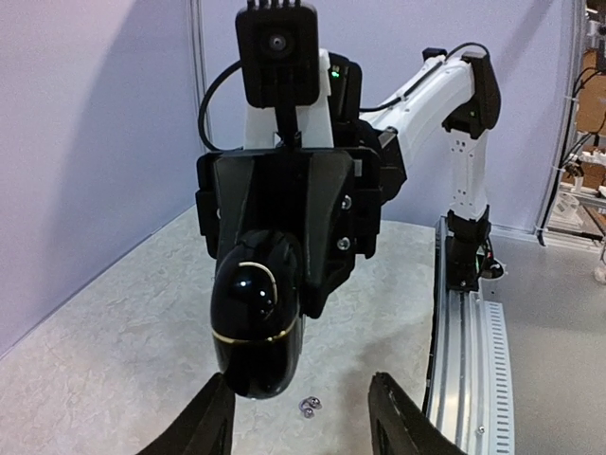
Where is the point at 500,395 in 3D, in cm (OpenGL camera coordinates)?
(29.0, -25.0, -36.0)

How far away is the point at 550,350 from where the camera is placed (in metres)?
0.410

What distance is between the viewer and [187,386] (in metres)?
0.413

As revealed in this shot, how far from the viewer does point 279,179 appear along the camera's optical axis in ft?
0.518

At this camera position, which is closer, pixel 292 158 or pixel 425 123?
pixel 292 158

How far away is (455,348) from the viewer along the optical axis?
45.3 cm

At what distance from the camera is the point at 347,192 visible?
14.0 centimetres

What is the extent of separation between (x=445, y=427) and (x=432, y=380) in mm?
82

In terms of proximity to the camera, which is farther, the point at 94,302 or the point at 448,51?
the point at 448,51

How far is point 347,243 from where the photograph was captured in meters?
0.160

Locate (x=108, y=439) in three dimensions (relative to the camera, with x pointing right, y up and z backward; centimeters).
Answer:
(-26.2, -29.4, -31.7)

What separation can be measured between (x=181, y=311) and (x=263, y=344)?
21.45 inches

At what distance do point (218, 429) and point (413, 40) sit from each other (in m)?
0.811

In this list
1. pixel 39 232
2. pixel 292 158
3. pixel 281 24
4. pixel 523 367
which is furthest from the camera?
pixel 39 232

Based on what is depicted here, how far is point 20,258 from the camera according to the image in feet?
1.522

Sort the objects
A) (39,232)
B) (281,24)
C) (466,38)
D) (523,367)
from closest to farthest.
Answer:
(281,24)
(523,367)
(39,232)
(466,38)

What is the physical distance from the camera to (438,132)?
2.398ft

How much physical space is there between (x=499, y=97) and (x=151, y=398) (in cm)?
66.5

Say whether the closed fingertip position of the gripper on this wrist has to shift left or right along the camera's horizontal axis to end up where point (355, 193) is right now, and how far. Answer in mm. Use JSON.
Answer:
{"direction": "right", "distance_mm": 29}

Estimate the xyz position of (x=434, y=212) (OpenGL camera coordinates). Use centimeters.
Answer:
(36.6, 2.9, -83.2)

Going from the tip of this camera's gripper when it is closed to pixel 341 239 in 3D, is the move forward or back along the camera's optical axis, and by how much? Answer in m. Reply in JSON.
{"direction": "forward", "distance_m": 0.064}

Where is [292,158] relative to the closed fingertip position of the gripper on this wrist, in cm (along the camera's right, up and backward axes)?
(-0.4, 8.4, -6.2)

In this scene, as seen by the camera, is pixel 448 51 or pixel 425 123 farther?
pixel 448 51

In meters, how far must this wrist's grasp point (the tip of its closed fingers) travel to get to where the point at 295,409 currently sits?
0.351

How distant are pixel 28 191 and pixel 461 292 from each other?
0.873 meters

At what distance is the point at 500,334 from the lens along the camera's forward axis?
0.462 m

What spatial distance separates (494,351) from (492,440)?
0.537ft
